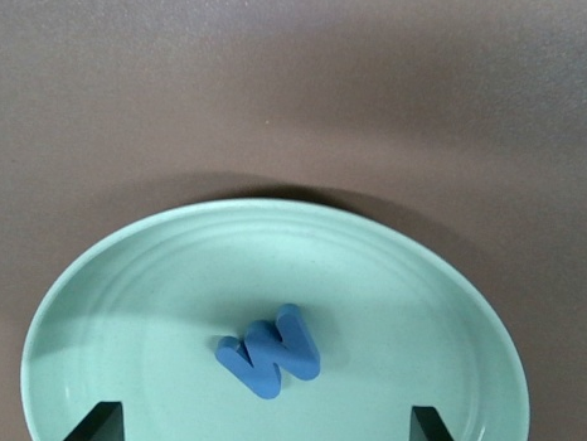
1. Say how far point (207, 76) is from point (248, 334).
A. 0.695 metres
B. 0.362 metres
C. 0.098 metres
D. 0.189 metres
C. 0.098 metres
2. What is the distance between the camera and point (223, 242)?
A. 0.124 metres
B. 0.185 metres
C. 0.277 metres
B. 0.185 metres
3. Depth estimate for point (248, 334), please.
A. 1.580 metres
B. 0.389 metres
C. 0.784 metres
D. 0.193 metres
D. 0.193 metres
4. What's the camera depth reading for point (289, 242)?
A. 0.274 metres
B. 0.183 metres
B. 0.183 metres
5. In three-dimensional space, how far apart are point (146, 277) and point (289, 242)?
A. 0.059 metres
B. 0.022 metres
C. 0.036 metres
A. 0.059 metres
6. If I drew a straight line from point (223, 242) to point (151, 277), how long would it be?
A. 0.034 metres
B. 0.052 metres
A. 0.034 metres
